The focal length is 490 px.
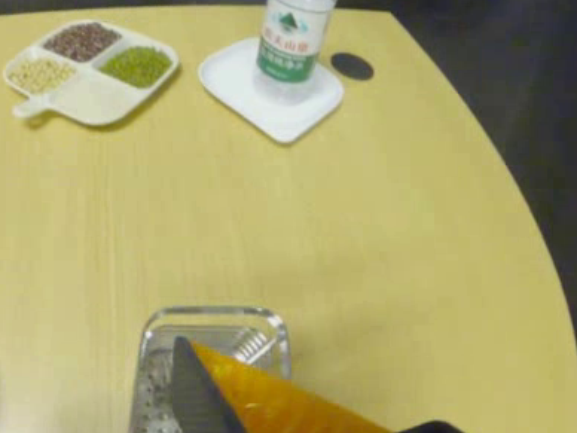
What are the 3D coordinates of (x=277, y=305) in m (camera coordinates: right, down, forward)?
(-0.005, 0.078, 0.377)

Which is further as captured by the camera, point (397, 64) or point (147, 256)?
point (397, 64)

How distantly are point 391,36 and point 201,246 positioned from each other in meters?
0.47

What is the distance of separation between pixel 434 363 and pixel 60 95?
0.46 metres

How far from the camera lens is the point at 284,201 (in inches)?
17.09

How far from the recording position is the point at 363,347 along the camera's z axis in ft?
1.23

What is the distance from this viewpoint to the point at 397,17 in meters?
0.78

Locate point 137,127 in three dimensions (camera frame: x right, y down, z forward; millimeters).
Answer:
(-143, -99, 447)

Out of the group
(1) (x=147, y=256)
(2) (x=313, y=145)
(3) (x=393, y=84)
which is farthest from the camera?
(3) (x=393, y=84)

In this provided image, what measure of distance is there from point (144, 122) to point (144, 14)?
23.8 cm

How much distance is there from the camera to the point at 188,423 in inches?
5.09

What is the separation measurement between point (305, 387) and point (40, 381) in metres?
0.19

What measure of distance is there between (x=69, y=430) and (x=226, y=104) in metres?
0.37

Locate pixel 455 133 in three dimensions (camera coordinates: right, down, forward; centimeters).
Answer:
(20.8, -10.0, 55.2)

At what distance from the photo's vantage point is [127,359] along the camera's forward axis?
31.9 centimetres

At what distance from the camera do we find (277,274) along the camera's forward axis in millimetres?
392

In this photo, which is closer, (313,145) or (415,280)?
(415,280)

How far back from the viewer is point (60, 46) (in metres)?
0.48

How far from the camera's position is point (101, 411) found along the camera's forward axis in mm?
294

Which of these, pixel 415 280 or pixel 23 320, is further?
pixel 415 280

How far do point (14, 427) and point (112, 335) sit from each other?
0.10 m

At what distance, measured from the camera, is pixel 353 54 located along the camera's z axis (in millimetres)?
593

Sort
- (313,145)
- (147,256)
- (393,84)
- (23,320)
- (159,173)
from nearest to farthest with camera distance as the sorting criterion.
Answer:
(23,320) < (147,256) < (159,173) < (313,145) < (393,84)
